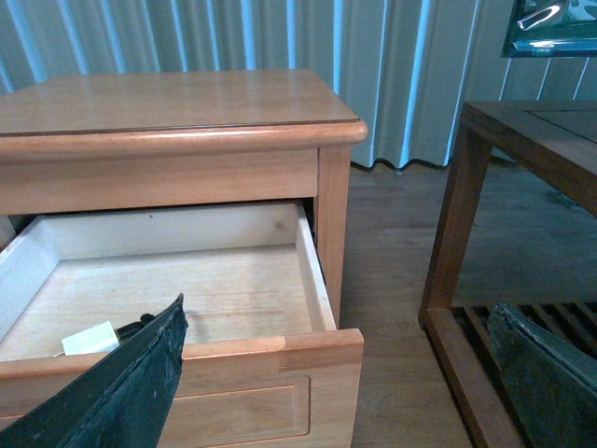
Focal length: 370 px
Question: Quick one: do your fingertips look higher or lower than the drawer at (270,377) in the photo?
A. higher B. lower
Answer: A. higher

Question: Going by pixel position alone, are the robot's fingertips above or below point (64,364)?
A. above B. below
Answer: A. above

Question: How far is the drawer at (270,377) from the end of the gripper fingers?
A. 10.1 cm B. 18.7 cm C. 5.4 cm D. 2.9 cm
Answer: B. 18.7 cm

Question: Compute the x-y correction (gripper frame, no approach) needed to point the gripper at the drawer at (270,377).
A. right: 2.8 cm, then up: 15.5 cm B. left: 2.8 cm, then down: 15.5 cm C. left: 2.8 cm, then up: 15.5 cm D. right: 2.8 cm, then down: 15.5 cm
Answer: B. left: 2.8 cm, then down: 15.5 cm

